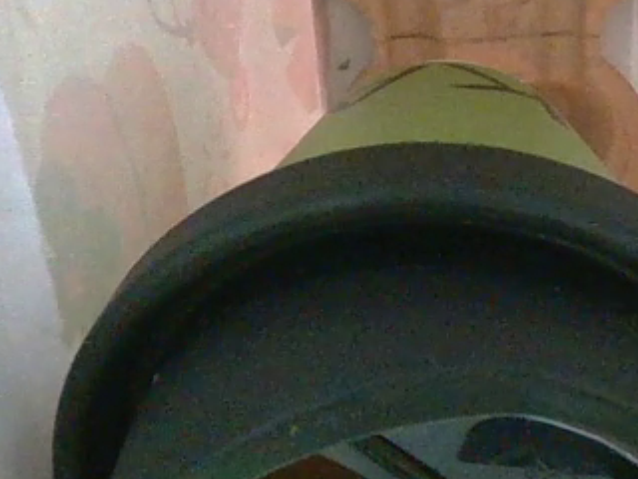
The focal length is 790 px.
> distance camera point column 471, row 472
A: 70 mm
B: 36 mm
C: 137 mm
A
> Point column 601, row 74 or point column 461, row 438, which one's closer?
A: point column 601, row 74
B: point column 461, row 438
B
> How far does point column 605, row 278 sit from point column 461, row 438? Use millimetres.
21 mm
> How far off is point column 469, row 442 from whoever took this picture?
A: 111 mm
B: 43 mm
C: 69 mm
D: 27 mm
C
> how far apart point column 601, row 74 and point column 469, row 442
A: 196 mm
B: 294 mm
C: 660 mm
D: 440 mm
A
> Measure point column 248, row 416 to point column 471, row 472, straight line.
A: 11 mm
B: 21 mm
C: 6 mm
B
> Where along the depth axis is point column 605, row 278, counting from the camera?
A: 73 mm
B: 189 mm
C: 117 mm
A
